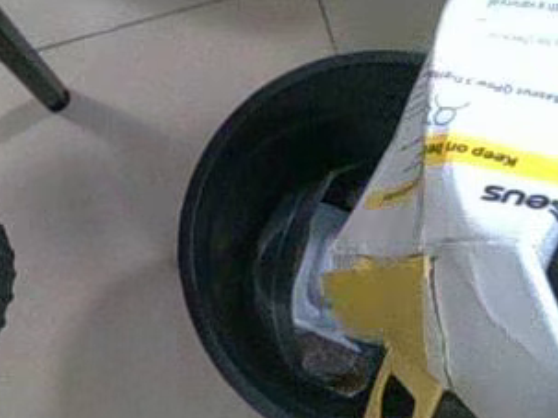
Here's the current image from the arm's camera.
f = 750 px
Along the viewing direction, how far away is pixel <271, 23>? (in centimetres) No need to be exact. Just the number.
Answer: 78
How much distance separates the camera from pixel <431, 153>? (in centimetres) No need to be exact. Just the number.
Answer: 10
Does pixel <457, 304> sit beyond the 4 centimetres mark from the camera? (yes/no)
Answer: Yes.
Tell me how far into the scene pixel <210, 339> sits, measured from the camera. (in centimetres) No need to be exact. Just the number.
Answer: 45
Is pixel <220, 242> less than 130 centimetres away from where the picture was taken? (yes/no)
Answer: Yes.
